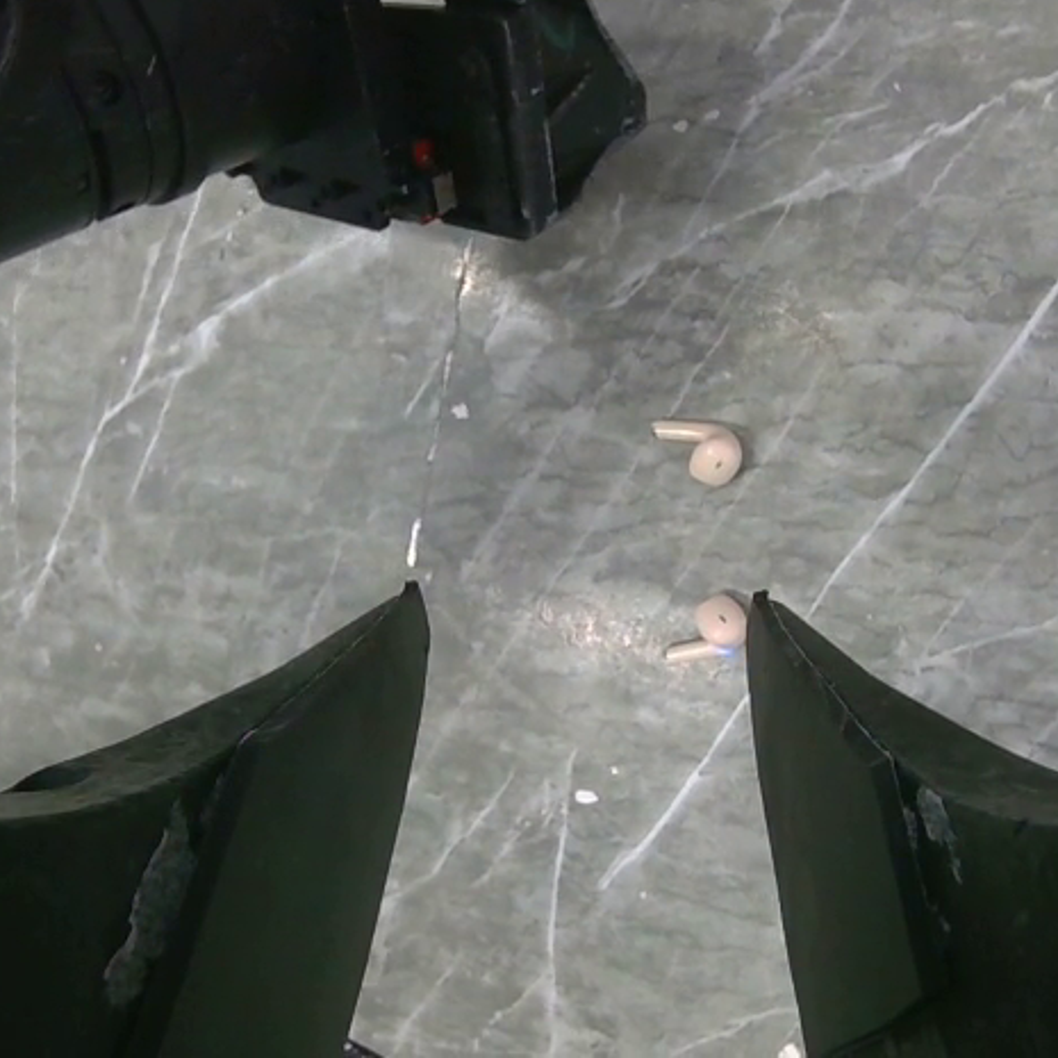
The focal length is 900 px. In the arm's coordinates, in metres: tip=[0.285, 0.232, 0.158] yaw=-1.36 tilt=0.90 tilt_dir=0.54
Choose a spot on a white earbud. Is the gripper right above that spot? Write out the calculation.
White earbud: pixel (717, 460)
Where the gripper would land: (775, 547)
Offset right in the picture ≈ -0.016 m
Offset up in the picture ≈ 0.027 m
Picture right, in the arm's axes = (cos(yaw), sin(yaw)) = (cos(-1.36), sin(-1.36)) = (0.209, -0.978)
Picture up, in the arm's axes = (-sin(yaw), cos(yaw)) = (0.978, 0.209)
Move = offset right * picture right + offset up * picture up = -0.016 * (0.209, -0.978) + 0.027 * (0.978, 0.209) = (0.023, 0.021) m
Target = tip + move = (0.285, 0.232) + (0.023, 0.021) = (0.308, 0.253) m
Length of the move = sqrt(0.023^2 + 0.021^2) = 0.031 m
Lined up (within 0.02 m)? 0.031 >= 0.02, so no
